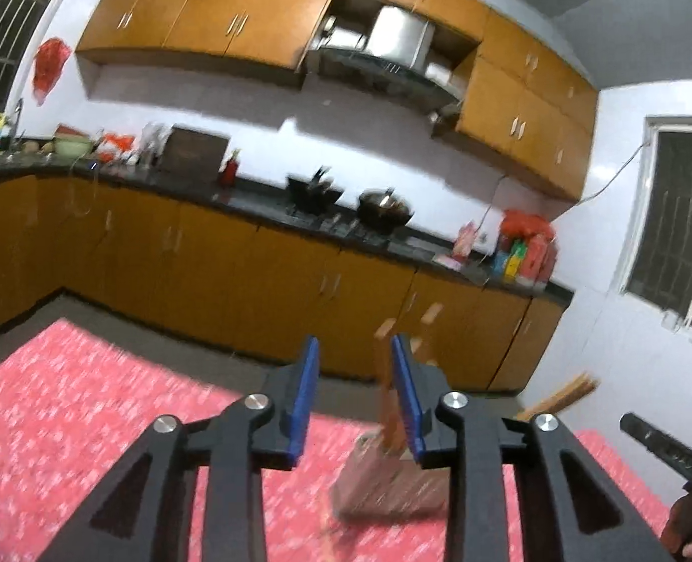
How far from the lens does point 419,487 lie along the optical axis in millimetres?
258

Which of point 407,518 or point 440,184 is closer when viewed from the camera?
point 407,518

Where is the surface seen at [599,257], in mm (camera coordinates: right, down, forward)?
(1630, -131, 1488)

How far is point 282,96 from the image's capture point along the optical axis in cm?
163.4

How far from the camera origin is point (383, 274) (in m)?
1.449

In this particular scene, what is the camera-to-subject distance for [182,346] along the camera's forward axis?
1.426 meters

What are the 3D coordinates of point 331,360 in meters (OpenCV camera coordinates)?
(-0.077, 0.413, 1.567)

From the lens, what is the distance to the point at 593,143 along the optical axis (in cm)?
156.1

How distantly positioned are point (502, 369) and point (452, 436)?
202.7 cm

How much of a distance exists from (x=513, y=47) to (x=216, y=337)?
97.25 inches

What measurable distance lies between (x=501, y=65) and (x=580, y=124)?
0.778 metres

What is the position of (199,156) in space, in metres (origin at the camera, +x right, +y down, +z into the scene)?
(-0.906, -0.753, 1.627)

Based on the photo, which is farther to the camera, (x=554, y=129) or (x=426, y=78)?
(x=554, y=129)

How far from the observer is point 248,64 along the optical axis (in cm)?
130.0

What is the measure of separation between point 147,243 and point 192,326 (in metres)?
0.473

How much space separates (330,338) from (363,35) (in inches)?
74.18

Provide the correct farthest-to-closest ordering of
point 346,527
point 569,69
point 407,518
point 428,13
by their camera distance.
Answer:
point 569,69, point 428,13, point 407,518, point 346,527

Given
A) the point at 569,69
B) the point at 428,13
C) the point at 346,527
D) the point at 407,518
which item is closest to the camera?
the point at 346,527

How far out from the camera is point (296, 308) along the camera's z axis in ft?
4.754

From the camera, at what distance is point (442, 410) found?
0.078 m

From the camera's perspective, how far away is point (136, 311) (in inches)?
53.21

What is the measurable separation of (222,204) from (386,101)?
48.40 inches

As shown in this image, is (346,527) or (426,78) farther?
(426,78)
